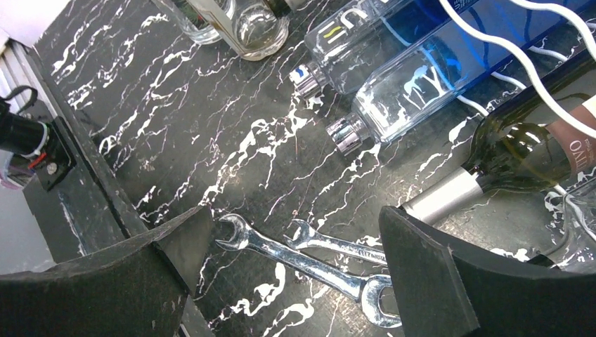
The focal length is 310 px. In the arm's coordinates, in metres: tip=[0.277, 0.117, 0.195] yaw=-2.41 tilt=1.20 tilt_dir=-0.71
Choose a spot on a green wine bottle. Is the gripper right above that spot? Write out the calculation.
Green wine bottle: at (521, 150)
Where the gripper would land: (353, 240)
Error right in the picture ≈ 0.141 m
Error up in the picture ≈ 0.055 m
Picture right, in the arm's axes = (cos(yaw), sin(yaw)) = (cos(-2.41), sin(-2.41)) = (-0.744, -0.668)
Picture up, in the arm's axes = (-sin(yaw), cos(yaw)) = (0.668, -0.744)
Move = error right × picture right + error up × picture up = 0.141 × (-0.744, -0.668) + 0.055 × (0.668, -0.744) = (-0.068, -0.135) m
Goal = tip + move = (0.277, 0.117) + (-0.068, -0.135) = (0.209, -0.018) m
Length of the move = √((-0.068)² + (-0.135)²) = 0.151 m
Lined up (within 0.02 m)? 0.151 ≥ 0.02, so no
